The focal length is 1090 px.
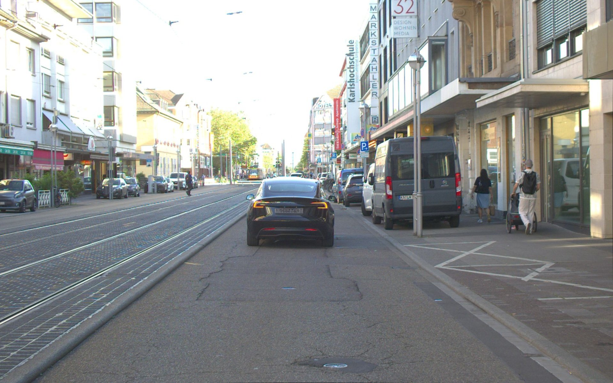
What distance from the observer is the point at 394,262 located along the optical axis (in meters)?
18.7

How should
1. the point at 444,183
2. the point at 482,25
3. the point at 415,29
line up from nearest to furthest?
the point at 444,183 < the point at 482,25 < the point at 415,29

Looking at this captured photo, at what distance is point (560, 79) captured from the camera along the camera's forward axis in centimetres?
2360

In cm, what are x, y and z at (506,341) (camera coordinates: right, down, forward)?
(182, 138, 987)

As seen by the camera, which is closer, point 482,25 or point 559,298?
point 559,298

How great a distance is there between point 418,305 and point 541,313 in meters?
1.57

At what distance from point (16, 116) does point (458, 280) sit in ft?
168

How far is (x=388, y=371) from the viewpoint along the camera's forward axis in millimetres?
8335

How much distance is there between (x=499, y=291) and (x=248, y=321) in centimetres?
393

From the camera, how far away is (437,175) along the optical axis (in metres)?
28.8

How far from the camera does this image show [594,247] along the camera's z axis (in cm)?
2007

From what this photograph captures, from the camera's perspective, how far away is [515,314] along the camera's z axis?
1143 centimetres

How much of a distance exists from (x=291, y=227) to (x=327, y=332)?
1171 cm

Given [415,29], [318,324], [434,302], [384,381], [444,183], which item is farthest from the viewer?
[415,29]

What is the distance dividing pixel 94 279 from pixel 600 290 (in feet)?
21.6

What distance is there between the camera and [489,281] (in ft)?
49.3

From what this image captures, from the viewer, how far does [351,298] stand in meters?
13.2

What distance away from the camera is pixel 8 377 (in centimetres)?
779

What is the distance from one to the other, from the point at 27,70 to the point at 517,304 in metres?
57.1

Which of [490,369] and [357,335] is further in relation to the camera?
[357,335]

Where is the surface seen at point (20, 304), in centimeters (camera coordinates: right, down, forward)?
(-309, 127, 1191)

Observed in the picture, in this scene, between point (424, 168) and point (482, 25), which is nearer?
point (424, 168)

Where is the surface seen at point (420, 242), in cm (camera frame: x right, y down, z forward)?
(245, 115, 2324)
